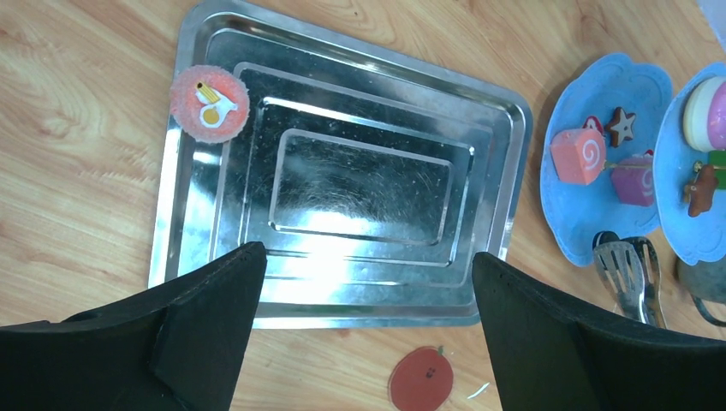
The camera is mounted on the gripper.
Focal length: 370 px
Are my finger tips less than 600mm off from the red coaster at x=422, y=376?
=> Yes
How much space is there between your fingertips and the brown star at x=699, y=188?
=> 382mm
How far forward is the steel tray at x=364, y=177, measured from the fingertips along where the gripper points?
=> 164mm
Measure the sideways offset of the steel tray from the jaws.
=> 7mm left
